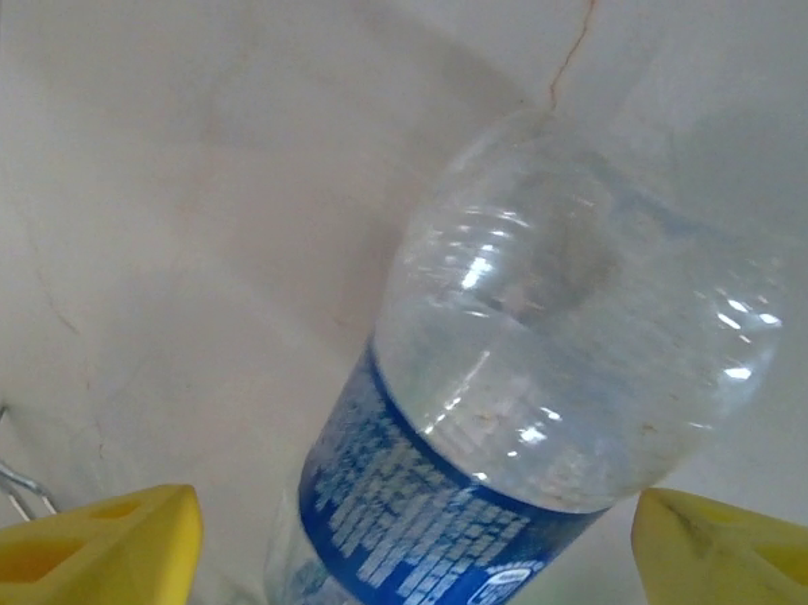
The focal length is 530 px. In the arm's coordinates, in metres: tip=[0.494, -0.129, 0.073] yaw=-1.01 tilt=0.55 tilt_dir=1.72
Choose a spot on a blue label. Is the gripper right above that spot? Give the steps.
Blue label: at (429, 546)
Going straight down, the gripper lands at: (417, 512)
Offset right in the image ≈ 0.005 m
Offset up in the image ≈ -0.004 m
Image right, in the arm's axes = (cos(yaw), sin(yaw)) = (cos(-1.01), sin(-1.01)) = (0.532, -0.847)
Image up, in the arm's axes = (-sin(yaw), cos(yaw)) = (0.847, 0.532)
Move = offset right × image right + offset up × image up = 0.005 × (0.532, -0.847) + (-0.004) × (0.847, 0.532) = (-0.001, -0.006) m
Goal = tip + move = (0.494, -0.129) + (-0.001, -0.006) = (0.493, -0.135) m
Distance to move = √((-0.001)² + (-0.006)²) = 0.006 m
Lined up (within 0.02 m)? 0.006 < 0.02, so yes
